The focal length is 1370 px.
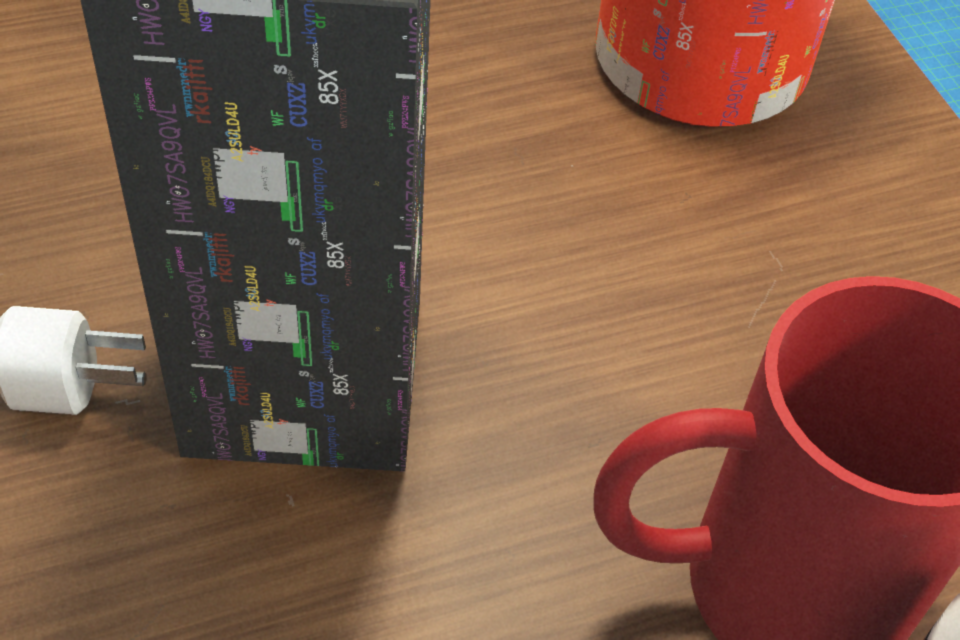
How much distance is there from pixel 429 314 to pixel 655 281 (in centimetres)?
8.3

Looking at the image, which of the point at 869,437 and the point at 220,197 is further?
the point at 869,437

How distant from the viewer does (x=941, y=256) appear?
50.5cm

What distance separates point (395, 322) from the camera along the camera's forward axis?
373 millimetres

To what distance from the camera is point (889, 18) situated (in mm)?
1580

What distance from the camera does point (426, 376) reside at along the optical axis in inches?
18.04

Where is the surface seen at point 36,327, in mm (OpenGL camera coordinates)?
(-136, -2, -419)

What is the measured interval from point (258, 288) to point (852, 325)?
16.0cm

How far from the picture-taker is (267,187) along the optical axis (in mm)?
333

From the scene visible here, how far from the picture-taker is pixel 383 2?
28.7 centimetres

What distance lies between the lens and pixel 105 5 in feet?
0.952

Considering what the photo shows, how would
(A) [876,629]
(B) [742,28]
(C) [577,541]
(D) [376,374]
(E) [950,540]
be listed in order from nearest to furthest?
(E) [950,540] → (A) [876,629] → (D) [376,374] → (C) [577,541] → (B) [742,28]

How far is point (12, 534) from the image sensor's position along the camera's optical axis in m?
0.414

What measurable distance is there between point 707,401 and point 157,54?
0.762 feet

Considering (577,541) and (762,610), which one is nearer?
(762,610)

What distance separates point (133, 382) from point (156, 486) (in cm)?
3.3

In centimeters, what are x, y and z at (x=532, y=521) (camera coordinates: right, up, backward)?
(1.6, -6.3, -42.7)
